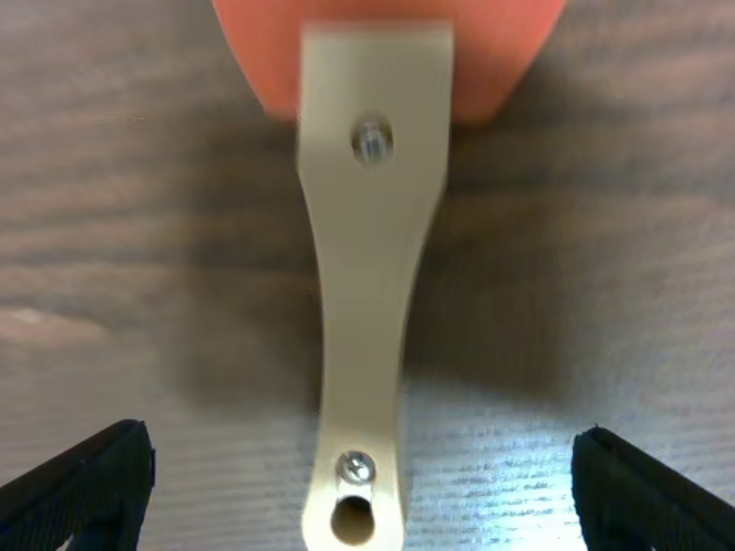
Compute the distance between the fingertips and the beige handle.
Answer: 79 mm
